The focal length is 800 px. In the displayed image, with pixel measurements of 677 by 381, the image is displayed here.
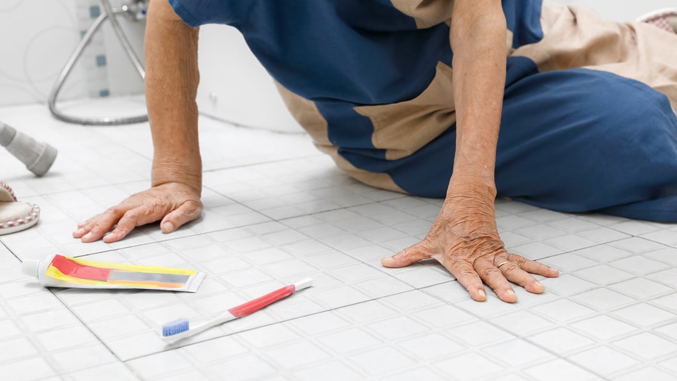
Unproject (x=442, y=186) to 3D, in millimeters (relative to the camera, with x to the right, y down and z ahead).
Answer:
(194, -8, 1494)

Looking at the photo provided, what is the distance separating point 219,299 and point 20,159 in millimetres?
848

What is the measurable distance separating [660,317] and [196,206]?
77 centimetres

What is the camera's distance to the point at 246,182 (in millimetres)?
1666

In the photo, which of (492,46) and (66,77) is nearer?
(492,46)

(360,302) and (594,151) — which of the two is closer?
(360,302)

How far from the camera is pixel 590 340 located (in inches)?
35.3

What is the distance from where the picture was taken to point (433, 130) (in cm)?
148

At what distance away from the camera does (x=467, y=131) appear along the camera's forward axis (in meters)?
1.14

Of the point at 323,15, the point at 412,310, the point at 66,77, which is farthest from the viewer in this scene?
the point at 66,77

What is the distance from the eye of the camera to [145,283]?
106cm

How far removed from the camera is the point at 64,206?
148 cm

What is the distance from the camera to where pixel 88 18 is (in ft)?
8.74

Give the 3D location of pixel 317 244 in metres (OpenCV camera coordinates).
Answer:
(-0.03, 0.08, 1.25)

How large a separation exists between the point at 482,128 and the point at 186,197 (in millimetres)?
528

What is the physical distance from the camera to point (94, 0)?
266cm

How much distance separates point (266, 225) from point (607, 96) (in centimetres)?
63

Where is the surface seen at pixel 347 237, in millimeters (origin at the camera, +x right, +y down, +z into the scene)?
(14, 75, 1285)

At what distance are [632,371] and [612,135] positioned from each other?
0.61 meters

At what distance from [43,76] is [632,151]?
6.47ft

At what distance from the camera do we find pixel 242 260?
46.3 inches

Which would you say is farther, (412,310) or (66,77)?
(66,77)

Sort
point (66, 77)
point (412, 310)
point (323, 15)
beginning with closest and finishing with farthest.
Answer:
point (412, 310) → point (323, 15) → point (66, 77)
